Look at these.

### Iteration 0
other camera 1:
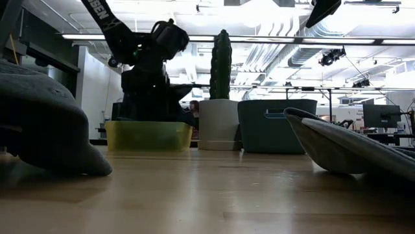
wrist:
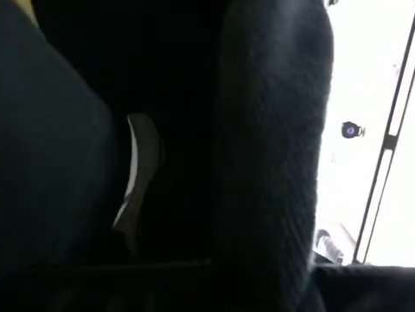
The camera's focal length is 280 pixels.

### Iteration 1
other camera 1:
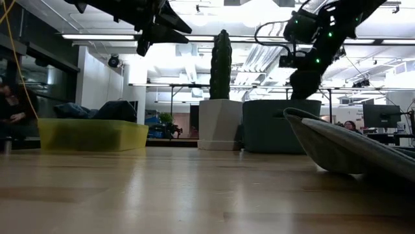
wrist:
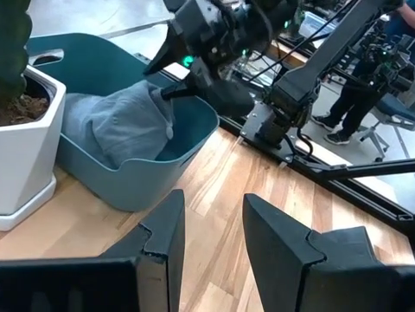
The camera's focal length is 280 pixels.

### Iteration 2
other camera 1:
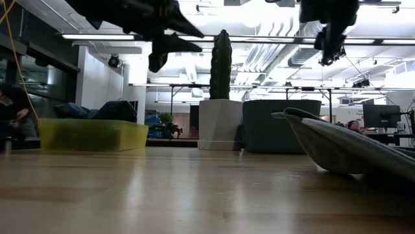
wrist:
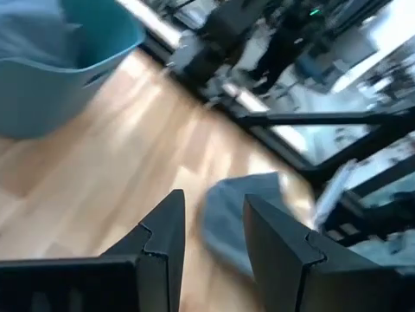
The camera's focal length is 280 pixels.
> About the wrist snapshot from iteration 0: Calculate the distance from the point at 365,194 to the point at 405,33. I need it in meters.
Approx. 1.62 metres.
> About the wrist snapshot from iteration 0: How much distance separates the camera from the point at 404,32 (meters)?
Approx. 2.74 metres.
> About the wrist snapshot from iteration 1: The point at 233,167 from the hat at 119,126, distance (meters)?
Approx. 0.26 metres.
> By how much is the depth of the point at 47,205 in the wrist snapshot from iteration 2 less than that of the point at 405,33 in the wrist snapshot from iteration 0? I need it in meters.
2.46 metres.
